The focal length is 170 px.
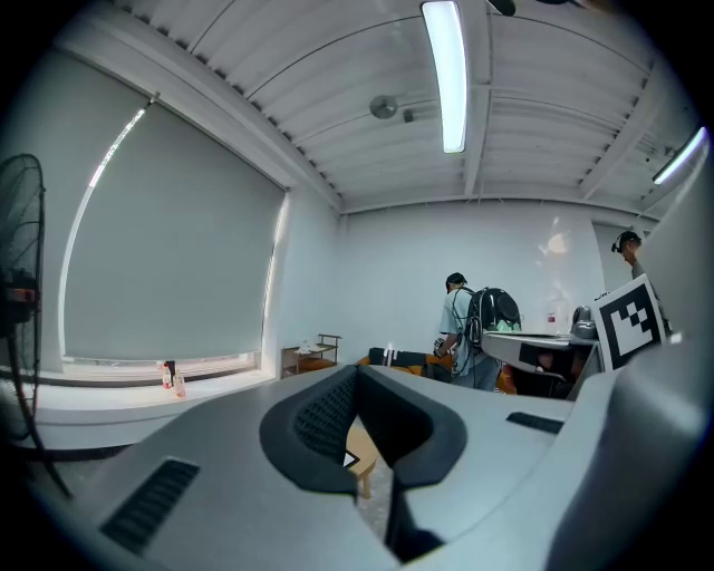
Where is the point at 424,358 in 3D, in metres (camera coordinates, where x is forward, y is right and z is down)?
(2.157, 0.937, 1.075)

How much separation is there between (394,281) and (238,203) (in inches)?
90.47

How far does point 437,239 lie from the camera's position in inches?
94.72

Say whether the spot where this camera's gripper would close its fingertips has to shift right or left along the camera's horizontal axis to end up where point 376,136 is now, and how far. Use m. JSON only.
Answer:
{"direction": "right", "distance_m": 0.211}

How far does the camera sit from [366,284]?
2743 mm

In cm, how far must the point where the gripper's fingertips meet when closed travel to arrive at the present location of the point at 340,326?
278.2

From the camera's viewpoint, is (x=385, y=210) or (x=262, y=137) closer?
(x=262, y=137)

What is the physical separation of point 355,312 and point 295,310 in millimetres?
1024

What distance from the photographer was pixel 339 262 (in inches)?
117.69

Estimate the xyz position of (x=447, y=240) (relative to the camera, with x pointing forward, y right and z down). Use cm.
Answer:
(234.3, 136.8, -63.2)

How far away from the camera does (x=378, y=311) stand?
8.540 feet

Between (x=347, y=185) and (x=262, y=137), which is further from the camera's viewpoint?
(x=347, y=185)

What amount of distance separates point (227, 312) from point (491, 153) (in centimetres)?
354.3

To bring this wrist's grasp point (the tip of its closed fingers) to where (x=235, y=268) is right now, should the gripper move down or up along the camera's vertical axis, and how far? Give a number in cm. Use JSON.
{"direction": "up", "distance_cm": 19.7}

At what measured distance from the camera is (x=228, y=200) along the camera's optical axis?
1375 mm

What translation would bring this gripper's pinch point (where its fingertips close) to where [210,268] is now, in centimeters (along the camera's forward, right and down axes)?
(117.8, -138.8, -18.3)

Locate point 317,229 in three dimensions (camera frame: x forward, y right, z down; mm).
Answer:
(2444, -603, -797)

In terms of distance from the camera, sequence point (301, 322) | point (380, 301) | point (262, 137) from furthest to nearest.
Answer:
point (380, 301) > point (301, 322) > point (262, 137)

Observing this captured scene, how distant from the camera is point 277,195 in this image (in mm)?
1961

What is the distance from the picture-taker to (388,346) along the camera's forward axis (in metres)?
2.458

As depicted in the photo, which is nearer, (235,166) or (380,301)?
(235,166)

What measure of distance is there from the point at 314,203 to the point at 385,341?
7.728 ft

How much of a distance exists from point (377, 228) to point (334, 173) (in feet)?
3.715

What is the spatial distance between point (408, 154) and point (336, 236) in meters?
1.753

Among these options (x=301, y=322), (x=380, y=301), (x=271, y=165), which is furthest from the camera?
(x=380, y=301)

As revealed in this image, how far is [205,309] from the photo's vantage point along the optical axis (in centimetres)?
124.9

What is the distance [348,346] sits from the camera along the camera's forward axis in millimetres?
2686
